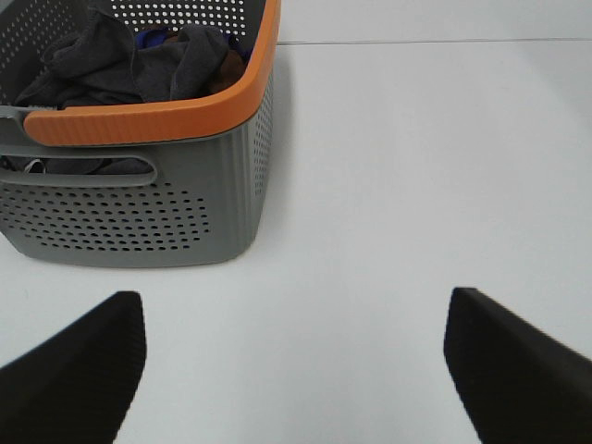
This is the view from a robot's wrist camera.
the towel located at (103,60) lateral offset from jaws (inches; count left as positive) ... +7.3
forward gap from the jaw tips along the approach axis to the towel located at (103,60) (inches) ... 14.9
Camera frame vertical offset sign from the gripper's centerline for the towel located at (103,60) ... up
